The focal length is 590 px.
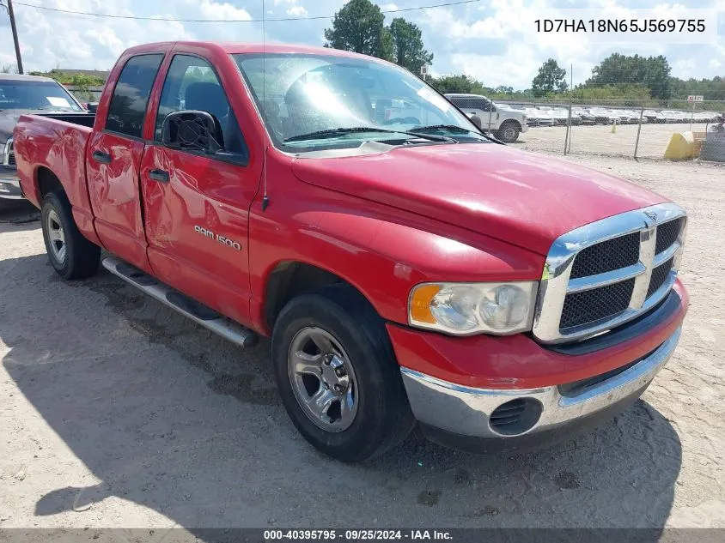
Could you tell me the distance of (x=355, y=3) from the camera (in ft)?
190

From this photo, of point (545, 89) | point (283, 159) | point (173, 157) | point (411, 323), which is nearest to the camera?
point (411, 323)

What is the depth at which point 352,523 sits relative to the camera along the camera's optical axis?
257cm

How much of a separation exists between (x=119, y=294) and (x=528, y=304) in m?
4.05

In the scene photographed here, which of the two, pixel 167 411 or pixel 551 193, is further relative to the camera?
pixel 167 411

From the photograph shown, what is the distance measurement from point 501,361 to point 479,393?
15 cm

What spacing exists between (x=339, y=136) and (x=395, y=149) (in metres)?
0.33

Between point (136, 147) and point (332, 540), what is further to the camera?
point (136, 147)

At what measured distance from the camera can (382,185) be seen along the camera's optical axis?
2.65m

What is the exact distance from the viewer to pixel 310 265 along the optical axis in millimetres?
2920

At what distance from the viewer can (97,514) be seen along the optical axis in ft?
8.54

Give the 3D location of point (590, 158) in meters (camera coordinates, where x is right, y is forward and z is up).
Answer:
(7.02, 18.29, 3.49)

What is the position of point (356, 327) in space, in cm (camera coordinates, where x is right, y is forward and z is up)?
(-3, 255, -24)

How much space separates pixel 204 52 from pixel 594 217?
246 centimetres

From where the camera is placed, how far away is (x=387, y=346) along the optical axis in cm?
254

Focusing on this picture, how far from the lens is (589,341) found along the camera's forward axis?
2.54m

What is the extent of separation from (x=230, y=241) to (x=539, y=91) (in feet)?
184

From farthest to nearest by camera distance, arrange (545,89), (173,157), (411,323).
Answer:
(545,89) > (173,157) > (411,323)

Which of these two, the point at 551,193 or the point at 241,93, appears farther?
the point at 241,93

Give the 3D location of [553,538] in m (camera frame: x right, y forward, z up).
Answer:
(0.80, 2.50, -1.12)

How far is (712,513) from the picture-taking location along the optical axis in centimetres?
265

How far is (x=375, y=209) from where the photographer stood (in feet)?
8.61

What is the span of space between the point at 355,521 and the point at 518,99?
43.2 meters
